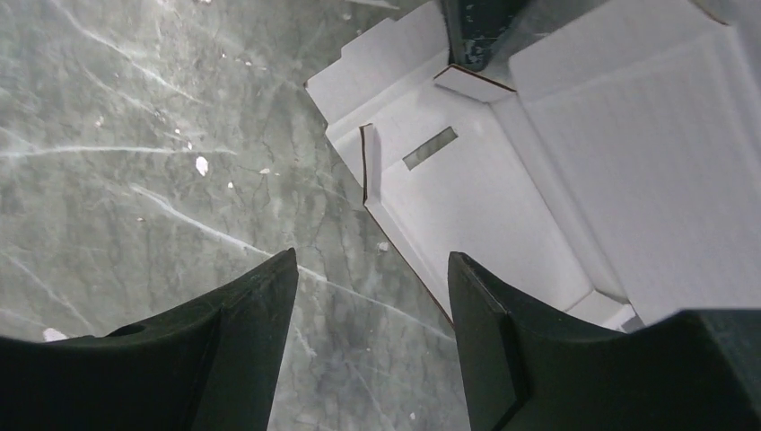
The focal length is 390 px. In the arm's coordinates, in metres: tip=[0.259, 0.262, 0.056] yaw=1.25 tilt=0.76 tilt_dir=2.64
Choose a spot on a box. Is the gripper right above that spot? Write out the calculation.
Box: pixel (625, 121)
Spot straight below the gripper: (360, 238)
Offset right in the picture ≈ 0.088 m
Offset up in the picture ≈ 0.052 m
Picture right, in the arm's axes = (cos(yaw), sin(yaw)) = (cos(1.25), sin(1.25)) = (0.315, 0.949)
Picture up, in the arm's axes = (-sin(yaw), cos(yaw)) = (-0.949, 0.315)
Move = offset right * picture right + offset up * picture up = 0.088 * (0.315, 0.949) + 0.052 * (-0.949, 0.315) = (-0.022, 0.100) m
New position = tip + move = (0.259, 0.262) + (-0.022, 0.100) = (0.237, 0.362) m
Distance to move = sqrt((-0.022)^2 + 0.100^2) = 0.102 m
Lined up (within 0.02 m)? 0.102 >= 0.02, so no
